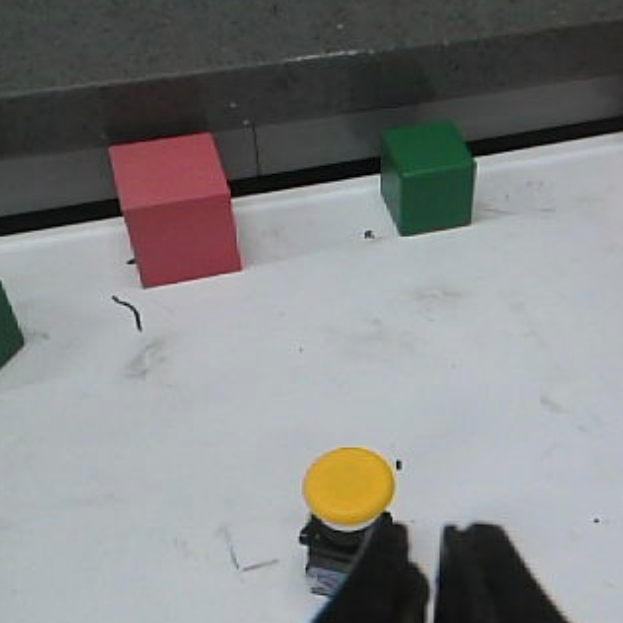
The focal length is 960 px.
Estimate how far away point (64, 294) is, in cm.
56.7
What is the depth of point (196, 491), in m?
0.48
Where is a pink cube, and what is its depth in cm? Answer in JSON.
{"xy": [172, 180], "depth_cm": 54.6}
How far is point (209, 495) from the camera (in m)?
0.48
